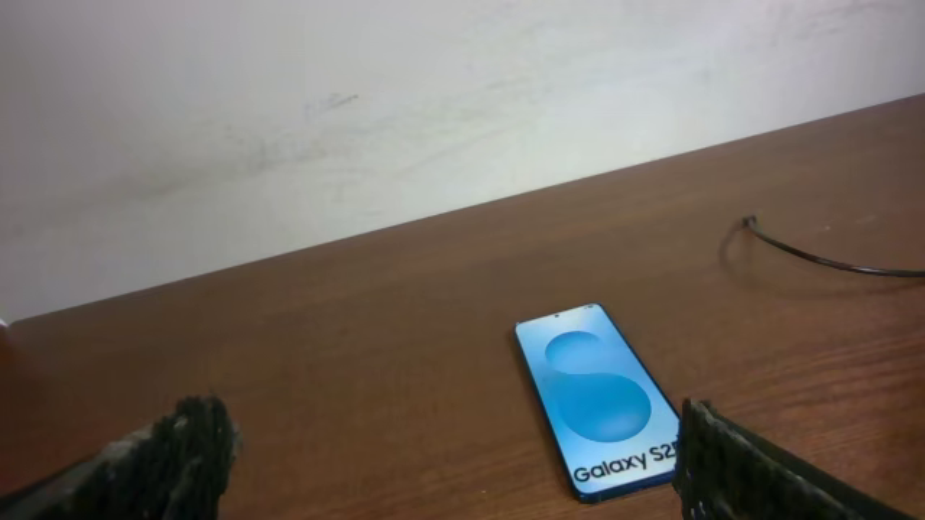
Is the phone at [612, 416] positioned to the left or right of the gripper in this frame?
Right
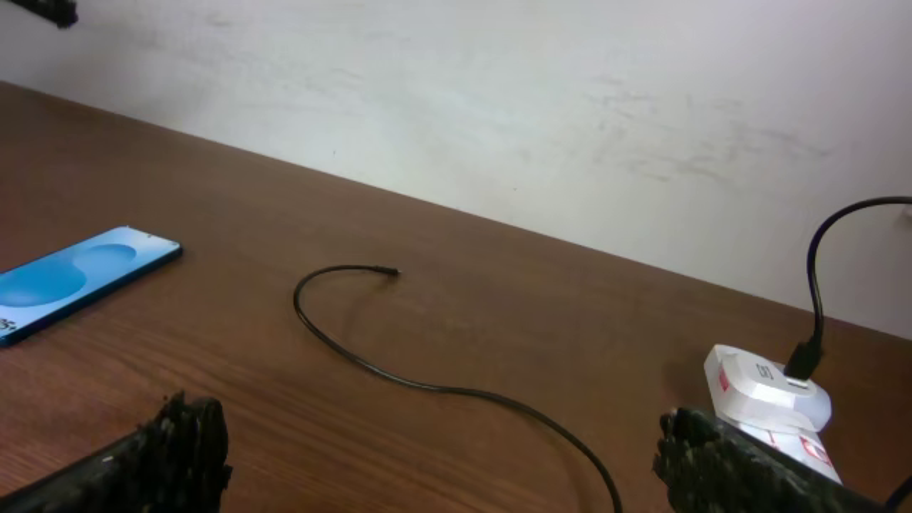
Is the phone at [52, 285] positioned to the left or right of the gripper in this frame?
Left
